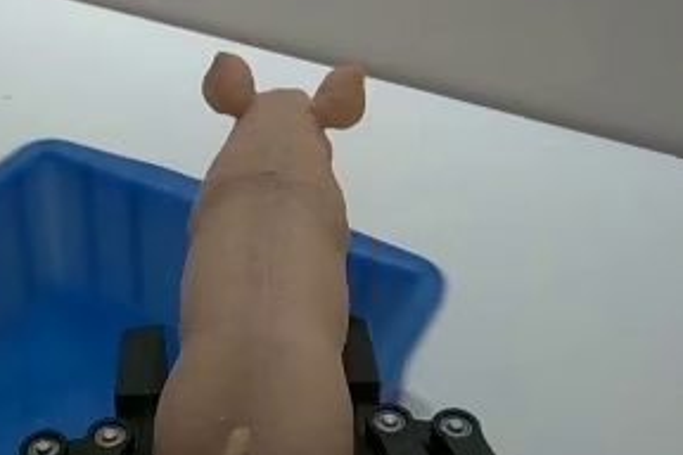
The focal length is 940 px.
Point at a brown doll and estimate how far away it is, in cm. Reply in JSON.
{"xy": [254, 411], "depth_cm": 13.8}
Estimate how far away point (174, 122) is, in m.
0.545
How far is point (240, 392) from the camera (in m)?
0.140
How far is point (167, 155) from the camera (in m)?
0.517
